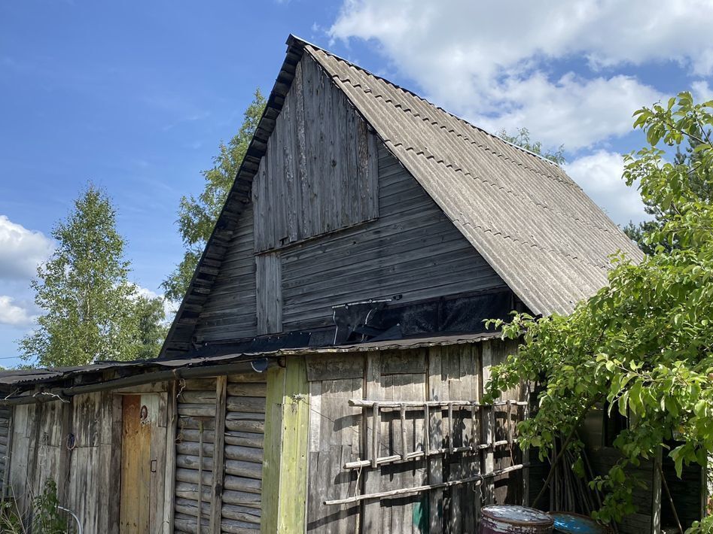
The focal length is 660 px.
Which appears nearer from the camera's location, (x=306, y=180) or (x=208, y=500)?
(x=208, y=500)

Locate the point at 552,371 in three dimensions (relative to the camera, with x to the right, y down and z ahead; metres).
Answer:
(2.05, 1.09, 6.86)

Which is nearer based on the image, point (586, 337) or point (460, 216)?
point (586, 337)

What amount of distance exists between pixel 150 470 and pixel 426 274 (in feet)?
15.4

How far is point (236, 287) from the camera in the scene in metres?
14.0

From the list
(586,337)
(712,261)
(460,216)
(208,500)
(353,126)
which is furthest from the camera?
(353,126)

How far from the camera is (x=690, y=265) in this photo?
4.07m

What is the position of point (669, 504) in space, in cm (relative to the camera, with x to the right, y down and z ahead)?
(400, 303, 831)

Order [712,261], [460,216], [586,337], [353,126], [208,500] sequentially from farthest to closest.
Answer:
1. [353,126]
2. [460,216]
3. [208,500]
4. [586,337]
5. [712,261]

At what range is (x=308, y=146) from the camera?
40.0 ft

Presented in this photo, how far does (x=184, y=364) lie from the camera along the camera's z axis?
684cm

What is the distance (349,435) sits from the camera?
21.6 feet

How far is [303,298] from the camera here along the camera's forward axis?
12295 millimetres

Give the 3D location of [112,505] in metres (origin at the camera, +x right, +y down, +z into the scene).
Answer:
(-3.20, 3.13, 8.86)

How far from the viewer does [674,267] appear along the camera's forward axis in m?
4.52

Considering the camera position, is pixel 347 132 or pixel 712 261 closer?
pixel 712 261

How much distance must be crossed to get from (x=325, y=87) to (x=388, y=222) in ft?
9.69

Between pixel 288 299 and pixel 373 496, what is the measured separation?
21.0 feet

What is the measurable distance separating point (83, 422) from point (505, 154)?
10.8 meters

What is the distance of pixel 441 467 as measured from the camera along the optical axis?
24.5ft

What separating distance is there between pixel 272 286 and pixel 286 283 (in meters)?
0.43

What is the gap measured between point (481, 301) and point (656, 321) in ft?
13.0

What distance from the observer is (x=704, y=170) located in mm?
4624
